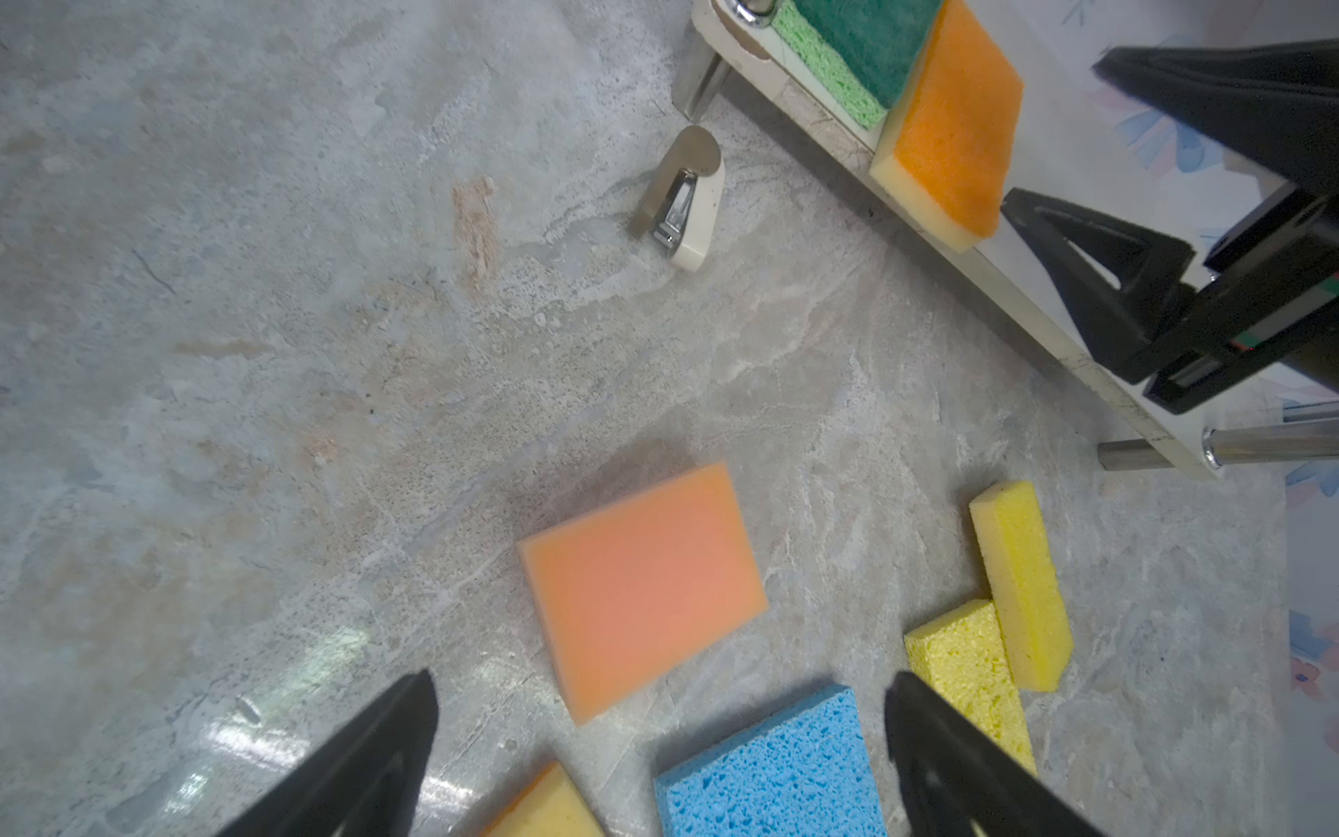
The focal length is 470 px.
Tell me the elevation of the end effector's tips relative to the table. 131 mm
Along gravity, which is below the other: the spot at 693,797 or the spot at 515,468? the spot at 515,468
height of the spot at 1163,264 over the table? 141 mm
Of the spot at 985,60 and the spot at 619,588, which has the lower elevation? the spot at 619,588
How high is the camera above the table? 224 mm
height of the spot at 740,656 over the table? 0 mm
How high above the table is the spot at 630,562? 30 mm
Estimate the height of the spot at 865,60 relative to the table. 85 mm
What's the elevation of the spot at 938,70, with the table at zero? 86 mm
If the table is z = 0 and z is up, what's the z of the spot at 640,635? 30 mm
